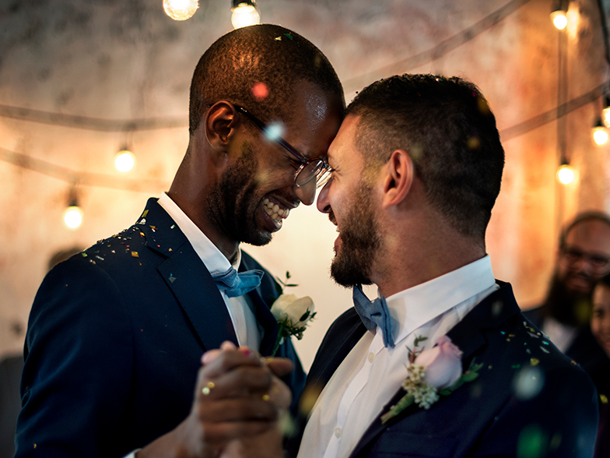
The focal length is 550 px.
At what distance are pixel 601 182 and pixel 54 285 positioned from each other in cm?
388

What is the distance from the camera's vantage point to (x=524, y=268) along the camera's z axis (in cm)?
423

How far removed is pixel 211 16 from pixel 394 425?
3.48 meters

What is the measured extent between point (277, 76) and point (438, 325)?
85 cm

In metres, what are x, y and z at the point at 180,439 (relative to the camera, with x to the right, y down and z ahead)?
(-0.21, 0.36, 0.92)

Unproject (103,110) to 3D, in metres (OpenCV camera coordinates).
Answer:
(-1.42, -0.84, 3.79)

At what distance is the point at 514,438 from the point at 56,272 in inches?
45.2

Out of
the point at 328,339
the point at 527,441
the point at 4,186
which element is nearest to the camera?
the point at 527,441

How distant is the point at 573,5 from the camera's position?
4.22 metres

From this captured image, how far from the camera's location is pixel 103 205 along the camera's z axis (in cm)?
377

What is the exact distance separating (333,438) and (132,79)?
3194mm

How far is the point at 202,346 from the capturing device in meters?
1.47

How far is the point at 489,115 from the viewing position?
1601 millimetres

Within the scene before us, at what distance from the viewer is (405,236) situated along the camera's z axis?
1.53 m

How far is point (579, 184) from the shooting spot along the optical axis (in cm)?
412

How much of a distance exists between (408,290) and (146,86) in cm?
301

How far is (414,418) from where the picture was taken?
129 cm

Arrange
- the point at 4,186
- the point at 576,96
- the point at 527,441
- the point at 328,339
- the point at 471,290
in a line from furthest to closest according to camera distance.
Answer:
the point at 576,96 > the point at 4,186 > the point at 328,339 > the point at 471,290 > the point at 527,441

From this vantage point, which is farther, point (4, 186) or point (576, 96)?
point (576, 96)

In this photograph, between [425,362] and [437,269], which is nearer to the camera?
[425,362]

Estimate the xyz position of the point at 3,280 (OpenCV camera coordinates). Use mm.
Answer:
(-1963, 332, 3472)

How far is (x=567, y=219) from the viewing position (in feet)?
13.4

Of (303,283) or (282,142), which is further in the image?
(303,283)
